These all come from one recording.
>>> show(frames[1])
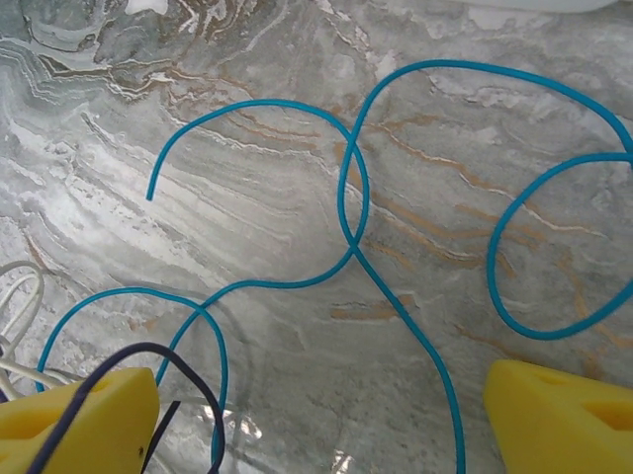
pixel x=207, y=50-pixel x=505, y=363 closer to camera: Pixel x=505, y=363.
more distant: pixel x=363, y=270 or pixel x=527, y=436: Pixel x=363, y=270.
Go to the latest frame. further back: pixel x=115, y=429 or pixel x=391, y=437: Pixel x=391, y=437.
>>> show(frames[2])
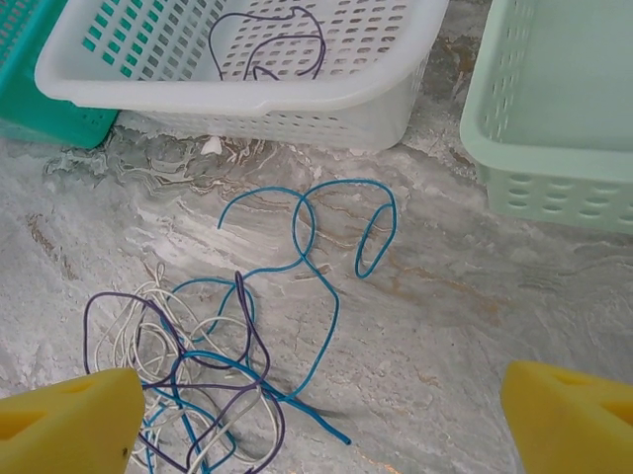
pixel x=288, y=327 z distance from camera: 23.5 cm.
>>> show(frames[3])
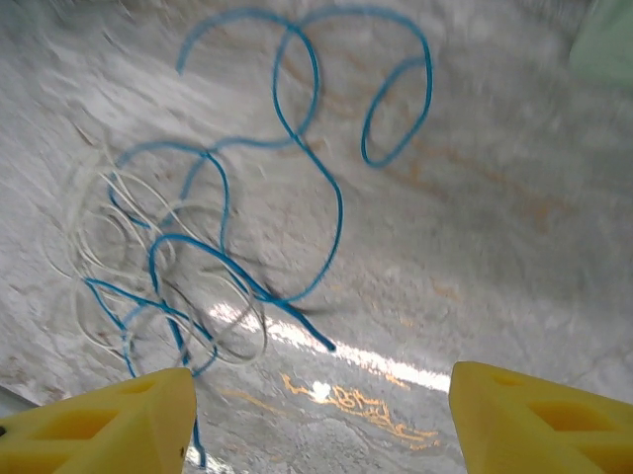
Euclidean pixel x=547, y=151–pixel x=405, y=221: 6.0 cm.
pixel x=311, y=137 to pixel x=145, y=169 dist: 9.7 cm.
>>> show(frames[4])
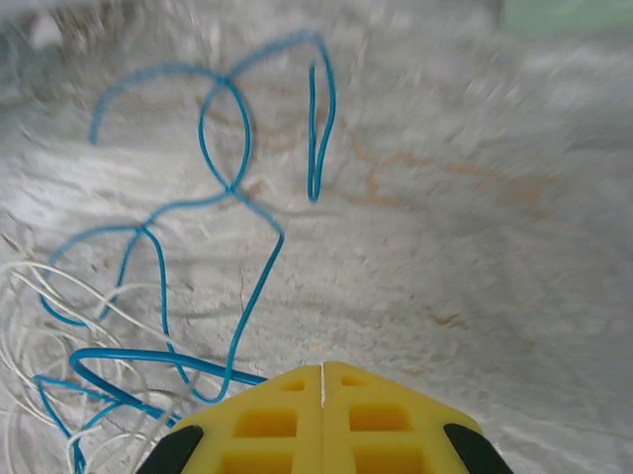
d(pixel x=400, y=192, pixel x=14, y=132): 20.5 cm.
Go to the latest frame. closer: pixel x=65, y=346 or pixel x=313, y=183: Pixel x=313, y=183.
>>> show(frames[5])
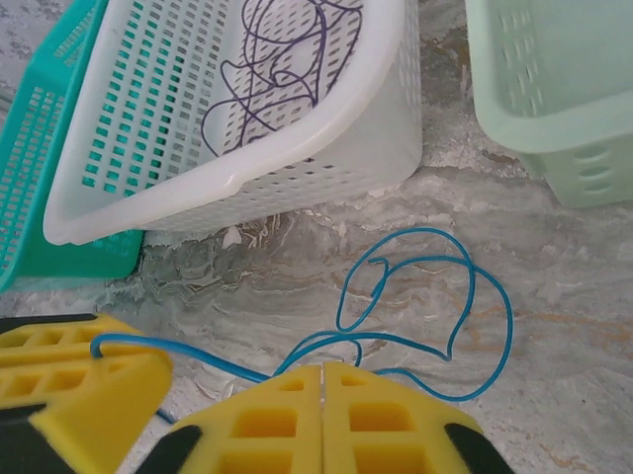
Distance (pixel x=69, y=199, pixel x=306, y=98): 17.8 cm.
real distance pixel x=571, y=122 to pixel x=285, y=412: 9.0 cm.
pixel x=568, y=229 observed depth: 15.7 cm.
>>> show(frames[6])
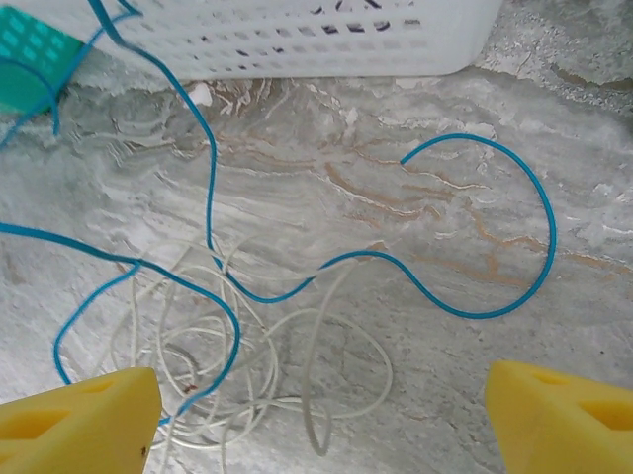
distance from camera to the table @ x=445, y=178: 16.2 cm.
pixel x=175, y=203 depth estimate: 21.6 cm.
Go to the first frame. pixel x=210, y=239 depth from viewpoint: 12.7 cm.
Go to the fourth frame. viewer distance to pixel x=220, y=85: 16.2 cm.
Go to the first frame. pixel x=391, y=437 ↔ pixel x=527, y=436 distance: 3.5 cm.
